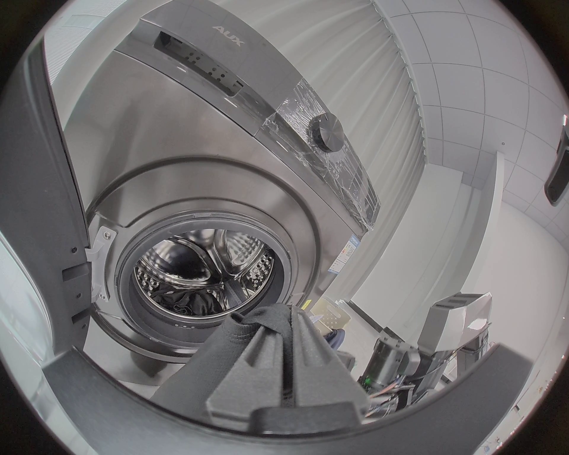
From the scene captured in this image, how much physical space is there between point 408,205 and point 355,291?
1688 millimetres

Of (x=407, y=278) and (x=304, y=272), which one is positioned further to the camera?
(x=407, y=278)

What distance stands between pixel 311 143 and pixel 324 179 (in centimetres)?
6.6

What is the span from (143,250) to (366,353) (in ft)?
5.991

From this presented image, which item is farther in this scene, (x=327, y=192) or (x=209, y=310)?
(x=209, y=310)

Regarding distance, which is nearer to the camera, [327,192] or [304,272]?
[327,192]

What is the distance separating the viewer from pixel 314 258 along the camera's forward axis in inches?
12.94

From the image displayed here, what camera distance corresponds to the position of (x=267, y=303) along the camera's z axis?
1.141 ft

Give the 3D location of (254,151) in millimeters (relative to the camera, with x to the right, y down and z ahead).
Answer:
(-37, -92, 173)

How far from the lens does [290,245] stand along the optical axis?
0.926 ft

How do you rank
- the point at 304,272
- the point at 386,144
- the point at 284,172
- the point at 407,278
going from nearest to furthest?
the point at 284,172 < the point at 304,272 < the point at 386,144 < the point at 407,278

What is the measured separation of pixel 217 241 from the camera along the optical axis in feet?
1.629

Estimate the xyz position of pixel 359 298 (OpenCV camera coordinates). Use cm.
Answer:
(120.1, 116.1, 218.5)

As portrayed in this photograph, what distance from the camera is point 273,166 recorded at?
0.635ft

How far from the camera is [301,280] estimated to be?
0.342 metres

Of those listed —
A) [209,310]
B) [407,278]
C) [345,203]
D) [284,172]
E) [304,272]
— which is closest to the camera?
[284,172]

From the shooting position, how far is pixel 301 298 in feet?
1.219

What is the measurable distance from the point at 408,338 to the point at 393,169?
7.751 feet

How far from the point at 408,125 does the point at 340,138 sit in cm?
197.5

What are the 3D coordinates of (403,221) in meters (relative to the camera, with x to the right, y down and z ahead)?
(1.923, -0.093, 2.087)

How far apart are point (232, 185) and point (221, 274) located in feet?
1.611

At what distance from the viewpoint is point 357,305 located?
7.083 feet

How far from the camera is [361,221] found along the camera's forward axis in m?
0.349
